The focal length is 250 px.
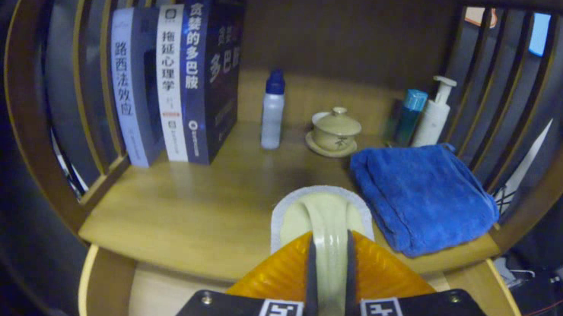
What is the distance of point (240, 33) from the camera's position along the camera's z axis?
1.208ft

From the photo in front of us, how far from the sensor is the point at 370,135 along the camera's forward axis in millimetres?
492

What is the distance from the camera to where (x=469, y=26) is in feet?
1.012

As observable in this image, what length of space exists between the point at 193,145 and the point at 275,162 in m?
0.127

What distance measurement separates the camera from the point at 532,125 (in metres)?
0.521

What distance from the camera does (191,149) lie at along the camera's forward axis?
13.71 inches

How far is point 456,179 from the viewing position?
0.903 feet

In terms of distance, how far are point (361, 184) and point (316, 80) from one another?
243mm

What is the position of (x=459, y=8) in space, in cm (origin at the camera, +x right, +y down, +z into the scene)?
(32.6, -33.6, 30.5)

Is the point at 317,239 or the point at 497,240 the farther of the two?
the point at 497,240

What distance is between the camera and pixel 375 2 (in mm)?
331

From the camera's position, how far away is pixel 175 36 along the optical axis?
0.816ft

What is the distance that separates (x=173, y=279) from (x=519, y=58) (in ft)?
2.030

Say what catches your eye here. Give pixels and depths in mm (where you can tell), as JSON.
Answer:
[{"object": "folded blue towel", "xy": [424, 196], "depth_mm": 247}, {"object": "wooden countertop", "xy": [199, 215], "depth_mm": 281}, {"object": "teal-capped bottle", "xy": [409, 115], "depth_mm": 378}, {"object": "saucer", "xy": [317, 148], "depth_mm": 398}, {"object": "dark blue cap", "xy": [276, 83], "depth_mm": 355}, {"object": "slatted side wall", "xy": [85, 63]}]

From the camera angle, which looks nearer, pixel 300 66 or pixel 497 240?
pixel 497 240

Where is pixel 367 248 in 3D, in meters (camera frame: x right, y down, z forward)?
(0.041, 0.053, 0.112)

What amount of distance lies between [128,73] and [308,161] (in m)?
0.301

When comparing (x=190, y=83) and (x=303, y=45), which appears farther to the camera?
(x=303, y=45)
